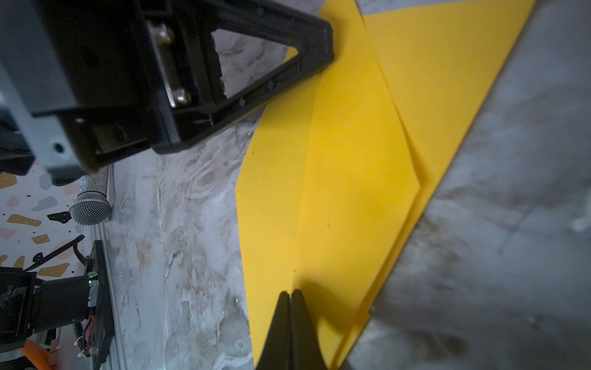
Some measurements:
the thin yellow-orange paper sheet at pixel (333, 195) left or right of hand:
Right
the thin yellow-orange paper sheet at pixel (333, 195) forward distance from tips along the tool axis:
1.7cm
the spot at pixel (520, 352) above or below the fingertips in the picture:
Below
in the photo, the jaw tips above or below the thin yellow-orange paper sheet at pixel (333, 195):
Below
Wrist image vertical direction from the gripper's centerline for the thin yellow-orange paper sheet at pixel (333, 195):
Up
